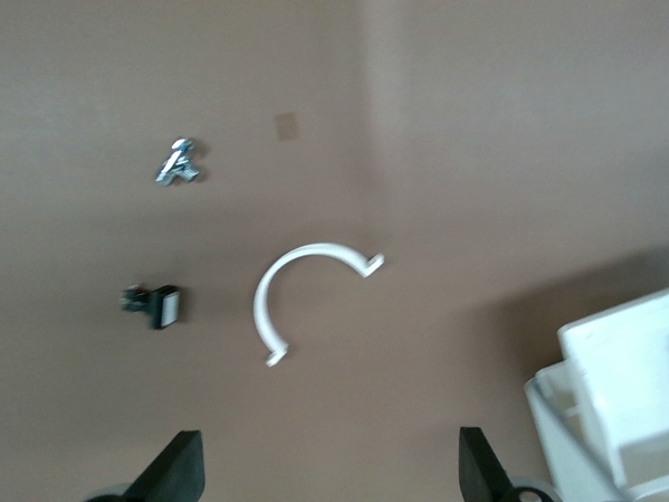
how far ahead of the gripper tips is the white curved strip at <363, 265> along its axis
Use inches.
15.0in
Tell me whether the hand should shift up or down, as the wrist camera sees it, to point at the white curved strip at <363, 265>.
up
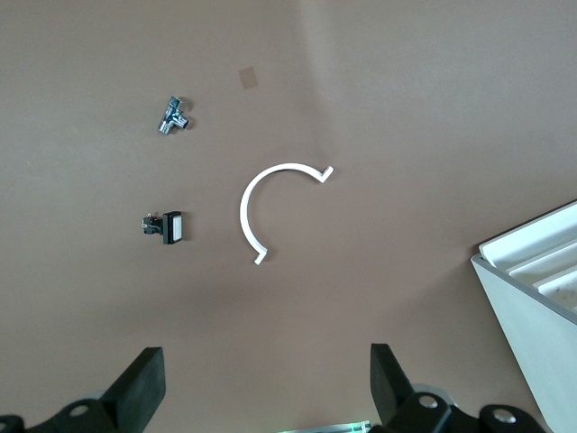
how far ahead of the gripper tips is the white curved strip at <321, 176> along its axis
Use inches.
15.8in
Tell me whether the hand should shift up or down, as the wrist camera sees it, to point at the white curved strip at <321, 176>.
up
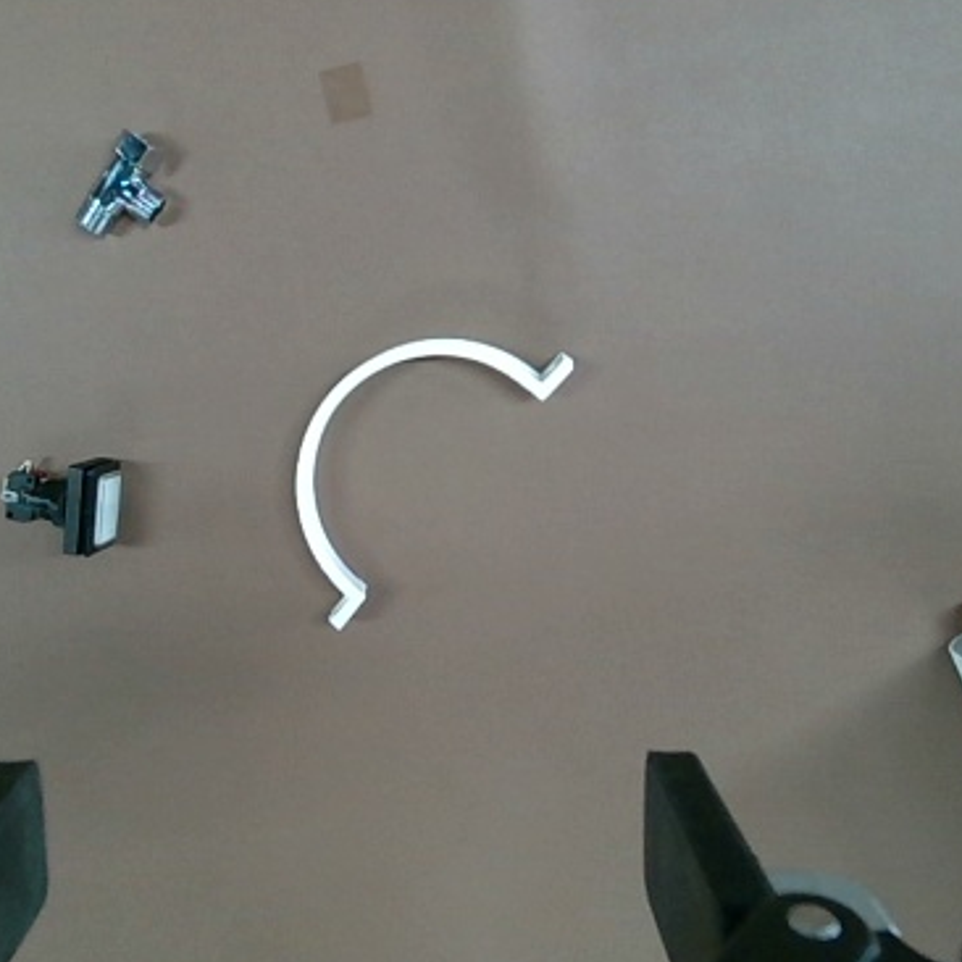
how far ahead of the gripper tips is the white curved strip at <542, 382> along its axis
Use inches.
15.8in
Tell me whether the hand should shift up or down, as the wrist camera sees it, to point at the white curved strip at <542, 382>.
up
